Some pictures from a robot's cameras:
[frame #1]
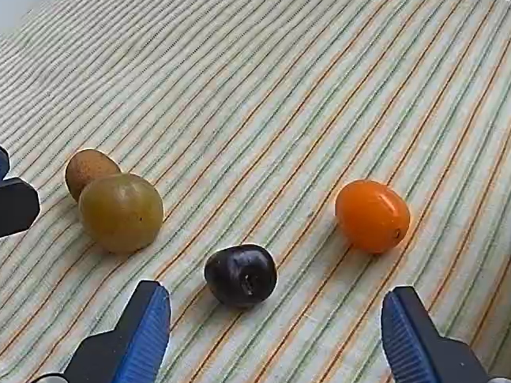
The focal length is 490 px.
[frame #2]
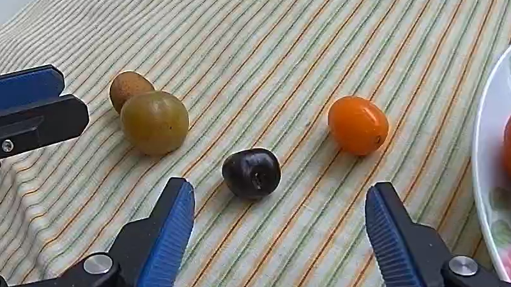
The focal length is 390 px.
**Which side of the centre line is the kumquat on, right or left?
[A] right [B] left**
A

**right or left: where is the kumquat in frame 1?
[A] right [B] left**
A

